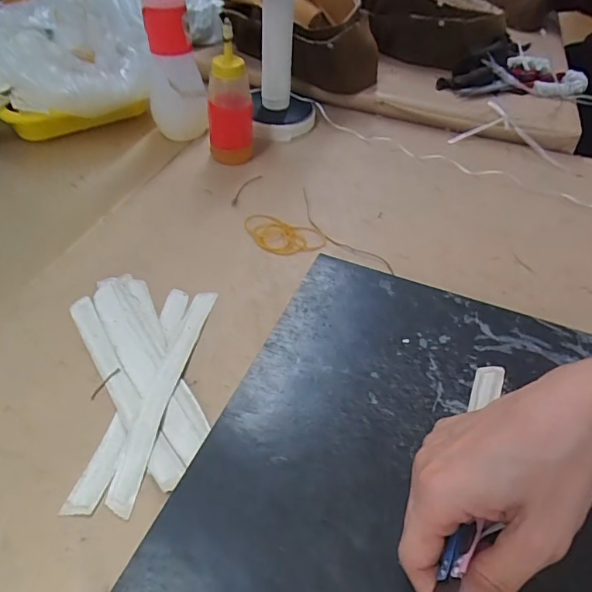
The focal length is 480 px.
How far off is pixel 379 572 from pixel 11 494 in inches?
8.63

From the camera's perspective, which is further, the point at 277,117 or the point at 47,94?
the point at 277,117

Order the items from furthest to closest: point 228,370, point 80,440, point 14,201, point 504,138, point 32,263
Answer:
point 504,138 > point 14,201 > point 32,263 > point 228,370 > point 80,440

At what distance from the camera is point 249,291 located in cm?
42.2

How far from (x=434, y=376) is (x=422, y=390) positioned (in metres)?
0.015

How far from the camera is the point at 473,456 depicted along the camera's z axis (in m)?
0.221

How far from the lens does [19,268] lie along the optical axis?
0.428 m

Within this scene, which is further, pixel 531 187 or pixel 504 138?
pixel 504 138

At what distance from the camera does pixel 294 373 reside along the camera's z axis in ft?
1.101

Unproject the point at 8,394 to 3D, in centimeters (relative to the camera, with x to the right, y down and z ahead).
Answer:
(-20.2, 6.9, 33.4)

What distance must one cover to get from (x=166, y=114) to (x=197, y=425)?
42.2cm

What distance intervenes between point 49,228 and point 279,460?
1.111 feet

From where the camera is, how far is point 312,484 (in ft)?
0.920

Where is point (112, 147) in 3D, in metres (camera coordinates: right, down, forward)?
(-0.228, -0.185, 0.594)

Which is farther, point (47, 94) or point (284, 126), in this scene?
point (284, 126)

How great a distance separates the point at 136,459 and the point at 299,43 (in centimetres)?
55.8

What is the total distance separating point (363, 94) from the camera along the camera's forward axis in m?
0.682

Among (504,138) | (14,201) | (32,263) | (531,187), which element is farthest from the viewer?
(504,138)

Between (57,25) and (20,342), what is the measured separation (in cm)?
48.7

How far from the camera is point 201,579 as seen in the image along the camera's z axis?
243 mm

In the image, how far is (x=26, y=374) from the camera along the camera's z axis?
347mm

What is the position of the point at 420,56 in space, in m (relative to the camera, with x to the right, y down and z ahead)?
(0.197, -0.379, 0.756)

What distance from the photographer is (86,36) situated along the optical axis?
2.122 ft
